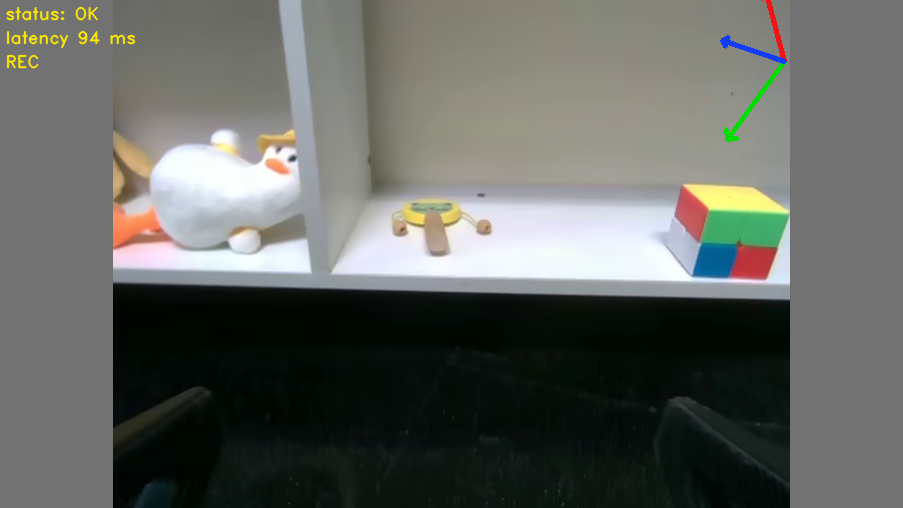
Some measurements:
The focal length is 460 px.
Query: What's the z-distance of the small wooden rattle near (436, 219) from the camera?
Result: ~382 mm
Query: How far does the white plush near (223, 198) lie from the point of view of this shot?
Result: ~314 mm
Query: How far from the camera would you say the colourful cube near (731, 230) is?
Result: ~303 mm
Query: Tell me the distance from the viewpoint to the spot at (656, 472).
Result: ~285 mm
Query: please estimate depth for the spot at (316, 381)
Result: ~352 mm
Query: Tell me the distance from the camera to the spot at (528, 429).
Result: ~313 mm
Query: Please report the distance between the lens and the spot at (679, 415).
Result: ~92 mm
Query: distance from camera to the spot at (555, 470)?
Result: ~286 mm
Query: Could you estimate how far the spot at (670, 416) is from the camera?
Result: ~94 mm
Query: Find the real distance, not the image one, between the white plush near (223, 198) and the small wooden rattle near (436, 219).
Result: ~160 mm
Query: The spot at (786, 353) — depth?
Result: ~389 mm
